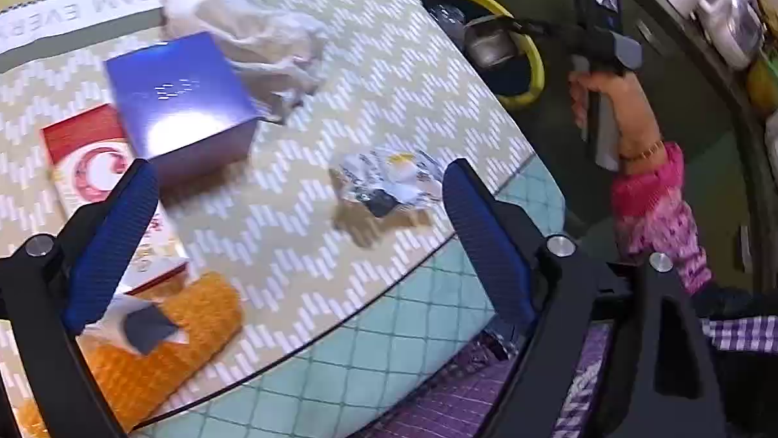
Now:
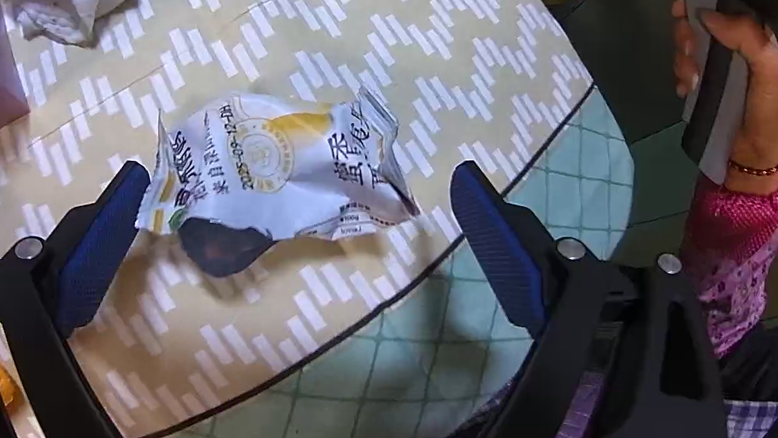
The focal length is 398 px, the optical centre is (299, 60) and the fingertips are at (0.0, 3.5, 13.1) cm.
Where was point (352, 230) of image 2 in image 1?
[422, 205]
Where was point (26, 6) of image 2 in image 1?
[248, 96]
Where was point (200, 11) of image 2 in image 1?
[337, 111]
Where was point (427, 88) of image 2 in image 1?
[443, 152]
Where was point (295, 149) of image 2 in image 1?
[400, 169]
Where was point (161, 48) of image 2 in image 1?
[320, 127]
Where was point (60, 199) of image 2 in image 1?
[275, 202]
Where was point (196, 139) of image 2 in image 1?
[356, 165]
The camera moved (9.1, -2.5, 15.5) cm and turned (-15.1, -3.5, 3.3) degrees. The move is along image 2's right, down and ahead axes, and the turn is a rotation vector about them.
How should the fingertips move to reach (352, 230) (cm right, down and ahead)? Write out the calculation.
Same point in image 1: (422, 205)
Lens distortion: too large to triangulate
Estimated depth ≈ 11.3 cm
Right of the camera ≈ 1.6 cm
Down from the camera ≈ 5.2 cm
From the fingertips = (right, down, depth) - fingertips = (1.6, 5.2, 11.3) - (0.0, 3.5, 13.1) = (1.6, 1.7, -1.8) cm
If I closed now, would that point be between the fingertips? maybe
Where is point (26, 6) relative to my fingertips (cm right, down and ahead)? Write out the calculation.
Same point in image 1: (248, 96)
Lens distortion: too large to triangulate
Estimated depth ≈ 13.9 cm
Right of the camera ≈ -11.6 cm
Down from the camera ≈ -2.3 cm
From the fingertips = (right, down, depth) - fingertips = (-11.6, -2.3, 13.9) - (0.0, 3.5, 13.1) = (-11.6, -5.8, 0.8) cm
If I closed now, would that point be between the fingertips? no
